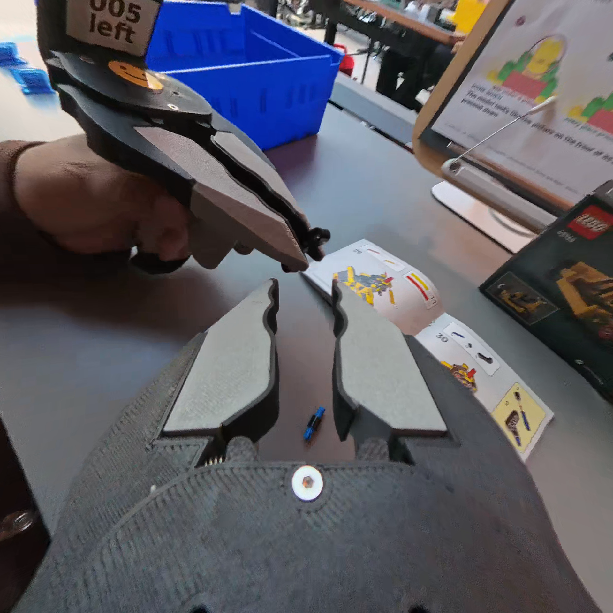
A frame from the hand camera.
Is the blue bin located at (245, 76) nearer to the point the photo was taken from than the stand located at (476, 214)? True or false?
true

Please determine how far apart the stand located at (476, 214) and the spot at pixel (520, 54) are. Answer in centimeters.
17.1

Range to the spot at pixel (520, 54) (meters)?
0.254

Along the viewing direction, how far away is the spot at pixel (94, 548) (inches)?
1.8

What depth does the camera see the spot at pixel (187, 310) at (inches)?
8.5

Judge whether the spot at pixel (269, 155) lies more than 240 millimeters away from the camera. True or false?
true

